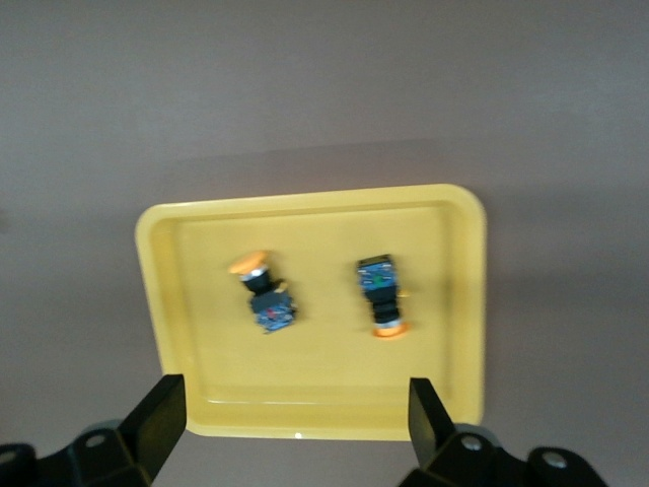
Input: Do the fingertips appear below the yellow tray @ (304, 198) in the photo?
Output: Yes.
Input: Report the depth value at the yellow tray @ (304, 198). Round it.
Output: It's 36 cm away.
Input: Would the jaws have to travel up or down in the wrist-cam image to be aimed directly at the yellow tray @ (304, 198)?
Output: Direction: up.
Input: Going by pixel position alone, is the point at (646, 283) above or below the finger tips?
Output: In the photo, the point at (646, 283) is above the finger tips.
